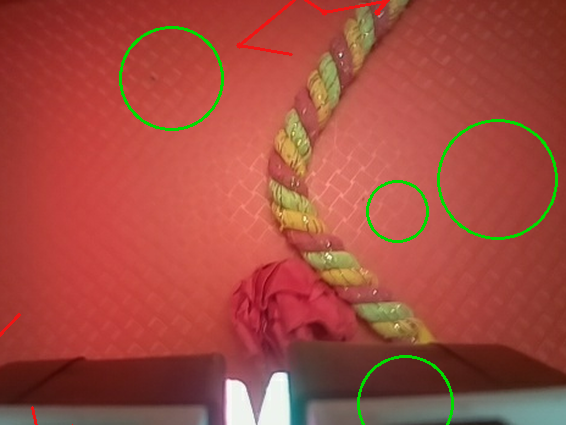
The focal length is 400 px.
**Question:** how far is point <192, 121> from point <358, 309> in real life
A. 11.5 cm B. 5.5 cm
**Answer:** A

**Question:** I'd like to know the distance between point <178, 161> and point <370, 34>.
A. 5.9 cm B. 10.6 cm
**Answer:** B

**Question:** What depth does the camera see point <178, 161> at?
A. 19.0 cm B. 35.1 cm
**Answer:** A

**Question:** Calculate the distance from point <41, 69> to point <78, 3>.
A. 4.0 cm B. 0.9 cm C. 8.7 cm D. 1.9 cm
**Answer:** A

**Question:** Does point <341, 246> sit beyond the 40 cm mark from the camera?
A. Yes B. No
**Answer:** B

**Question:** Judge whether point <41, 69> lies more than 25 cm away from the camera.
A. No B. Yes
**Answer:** A

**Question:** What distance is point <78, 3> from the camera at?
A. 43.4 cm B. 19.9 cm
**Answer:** B

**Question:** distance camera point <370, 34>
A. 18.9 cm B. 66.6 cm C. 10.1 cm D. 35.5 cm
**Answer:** A

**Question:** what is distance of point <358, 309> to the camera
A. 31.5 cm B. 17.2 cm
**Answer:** B

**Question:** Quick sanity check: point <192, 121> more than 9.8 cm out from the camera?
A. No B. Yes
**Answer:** B

